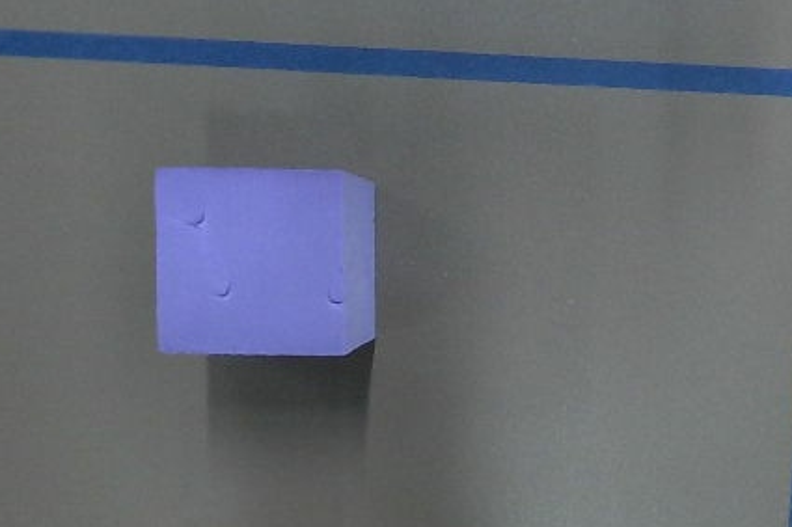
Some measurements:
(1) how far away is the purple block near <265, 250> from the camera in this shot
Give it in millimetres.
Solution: Depth: 277 millimetres.
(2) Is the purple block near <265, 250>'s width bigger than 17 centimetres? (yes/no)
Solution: No
